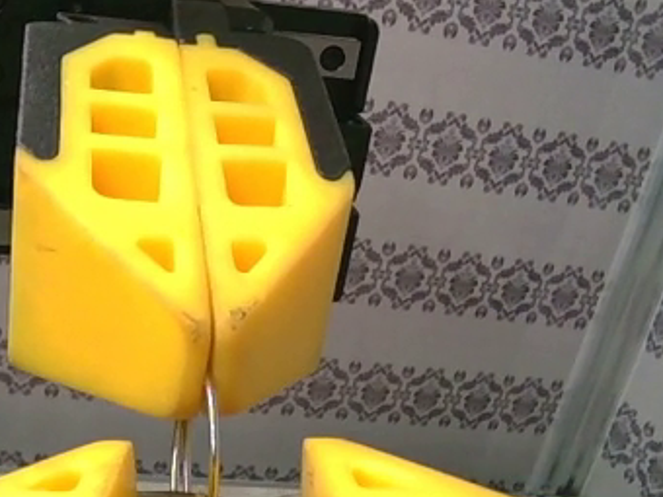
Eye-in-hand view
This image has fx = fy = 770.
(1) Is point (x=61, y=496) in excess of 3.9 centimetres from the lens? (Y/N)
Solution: Y.
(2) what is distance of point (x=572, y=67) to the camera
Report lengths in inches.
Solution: 29.5 inches.
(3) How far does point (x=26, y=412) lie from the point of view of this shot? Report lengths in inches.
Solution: 28.3 inches.
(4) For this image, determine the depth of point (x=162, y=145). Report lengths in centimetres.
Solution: 11.0 centimetres.
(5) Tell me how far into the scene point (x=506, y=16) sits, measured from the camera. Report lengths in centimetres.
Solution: 70.9 centimetres.
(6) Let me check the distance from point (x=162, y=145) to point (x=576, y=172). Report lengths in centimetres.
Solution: 74.0 centimetres.
